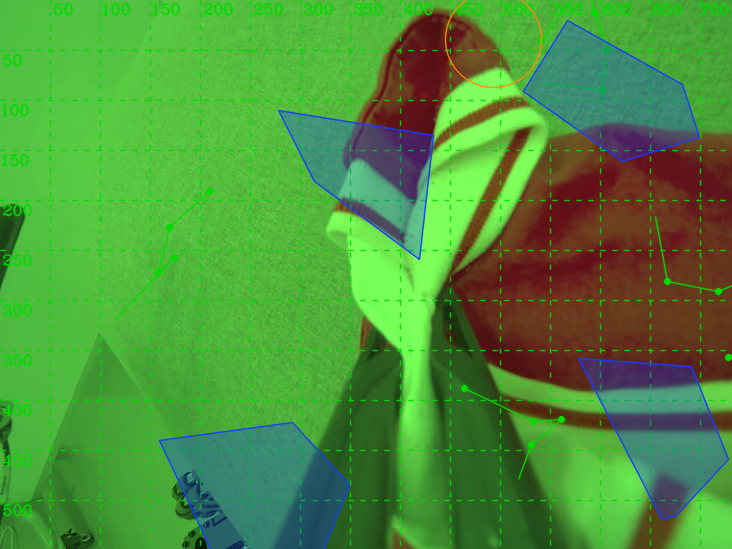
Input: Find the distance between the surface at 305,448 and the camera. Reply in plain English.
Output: 19.2 cm from the camera.
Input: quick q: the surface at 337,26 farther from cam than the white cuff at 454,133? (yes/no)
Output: yes
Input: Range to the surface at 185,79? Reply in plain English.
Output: I'd say 34.1 cm.
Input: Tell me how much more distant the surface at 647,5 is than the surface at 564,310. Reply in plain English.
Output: The surface at 647,5 sits 2.4 cm further back.
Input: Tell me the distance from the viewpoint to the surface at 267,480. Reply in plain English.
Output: Approximately 20.4 cm.
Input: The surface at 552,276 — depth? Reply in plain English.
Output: The depth is 12.9 cm.
